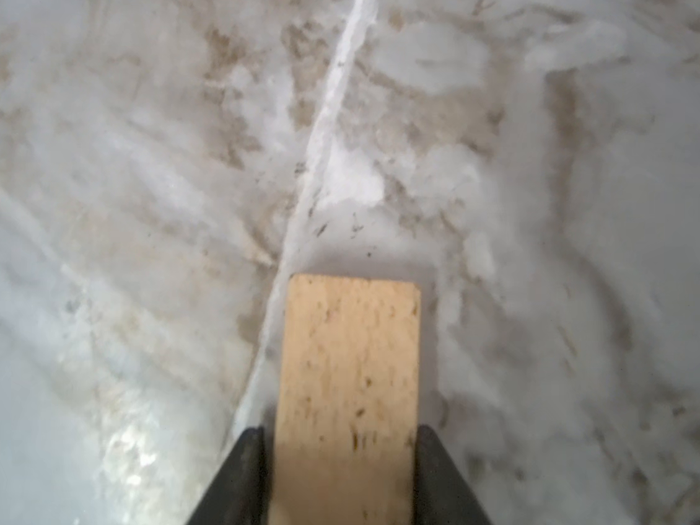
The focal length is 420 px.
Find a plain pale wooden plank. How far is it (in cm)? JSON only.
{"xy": [342, 494], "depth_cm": 8.4}
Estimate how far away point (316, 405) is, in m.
0.087
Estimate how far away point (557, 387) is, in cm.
10.1
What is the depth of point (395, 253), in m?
0.106
